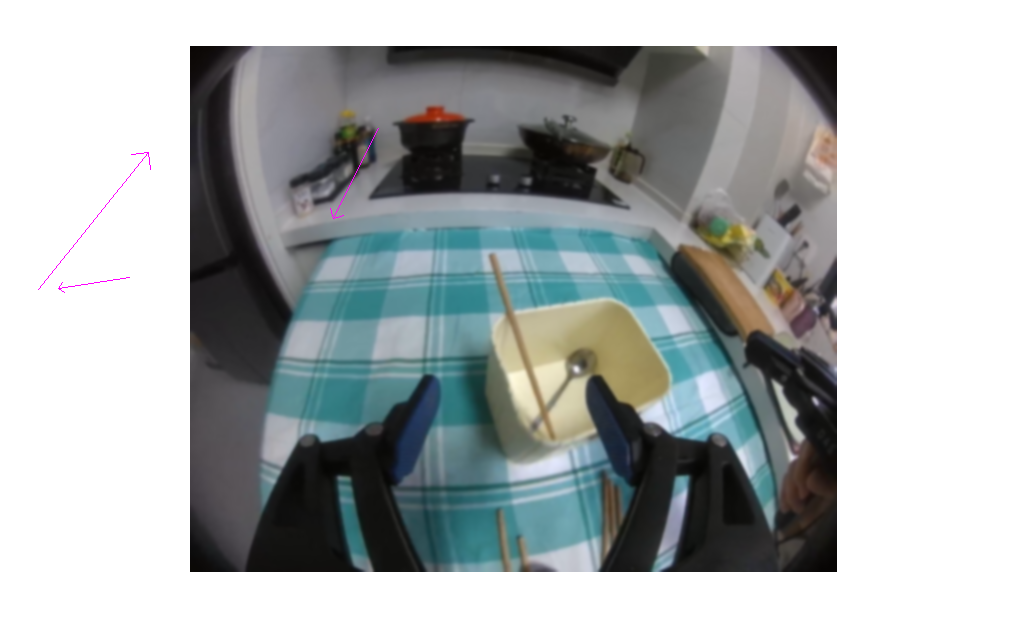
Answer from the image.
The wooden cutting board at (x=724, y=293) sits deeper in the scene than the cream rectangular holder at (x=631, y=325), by 16.0 cm.
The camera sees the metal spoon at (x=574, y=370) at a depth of 32.3 cm.
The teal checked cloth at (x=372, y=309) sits 36.2 cm from the camera.
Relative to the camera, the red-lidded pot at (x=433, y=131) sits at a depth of 52.6 cm.
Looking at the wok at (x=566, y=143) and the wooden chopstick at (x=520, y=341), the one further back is the wok.
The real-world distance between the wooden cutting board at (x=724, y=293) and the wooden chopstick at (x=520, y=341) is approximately 51.8 cm.
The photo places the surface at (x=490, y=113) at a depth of 75.6 cm.
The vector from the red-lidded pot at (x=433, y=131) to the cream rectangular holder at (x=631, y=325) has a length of 67.6 cm.
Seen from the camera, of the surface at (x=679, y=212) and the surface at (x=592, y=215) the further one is the surface at (x=679, y=212).
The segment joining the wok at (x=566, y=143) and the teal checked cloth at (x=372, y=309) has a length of 63.4 cm.
